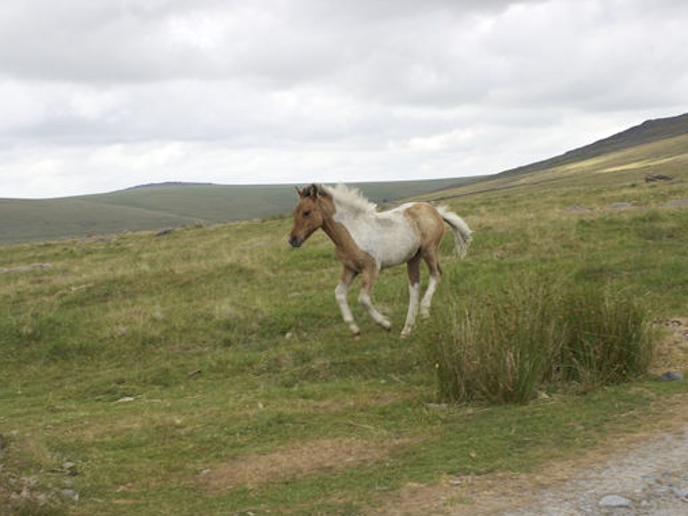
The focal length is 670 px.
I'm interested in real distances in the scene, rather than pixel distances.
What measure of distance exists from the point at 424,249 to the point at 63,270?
1837 centimetres

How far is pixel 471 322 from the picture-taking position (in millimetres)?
8671

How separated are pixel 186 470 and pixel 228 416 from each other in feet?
6.13

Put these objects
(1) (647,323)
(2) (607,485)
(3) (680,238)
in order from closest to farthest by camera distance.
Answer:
(2) (607,485) < (1) (647,323) < (3) (680,238)

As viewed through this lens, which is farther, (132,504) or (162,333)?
(162,333)

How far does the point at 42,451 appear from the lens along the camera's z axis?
7.43 meters

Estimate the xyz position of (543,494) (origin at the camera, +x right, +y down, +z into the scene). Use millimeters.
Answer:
(1649, 1959, 5530)

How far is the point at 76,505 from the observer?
6375mm

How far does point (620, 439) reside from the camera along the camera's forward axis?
6679 mm

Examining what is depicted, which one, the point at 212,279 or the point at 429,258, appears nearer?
the point at 429,258

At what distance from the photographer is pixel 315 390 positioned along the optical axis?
10126 millimetres

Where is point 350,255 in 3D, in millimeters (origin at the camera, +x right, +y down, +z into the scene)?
(129, -35, 12833)

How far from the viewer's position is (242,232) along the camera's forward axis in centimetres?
3735

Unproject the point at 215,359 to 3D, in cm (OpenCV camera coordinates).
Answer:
(-247, 194, 1289)

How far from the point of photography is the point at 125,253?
33.6m

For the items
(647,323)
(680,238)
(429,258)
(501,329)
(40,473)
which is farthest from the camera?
(680,238)

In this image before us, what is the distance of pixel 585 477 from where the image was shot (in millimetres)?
5805

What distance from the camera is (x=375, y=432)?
7.77m

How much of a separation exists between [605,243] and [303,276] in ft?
28.2

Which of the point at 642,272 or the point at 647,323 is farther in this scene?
the point at 642,272

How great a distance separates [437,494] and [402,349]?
239 inches

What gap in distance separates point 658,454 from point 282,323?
9.53m

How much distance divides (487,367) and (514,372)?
335mm
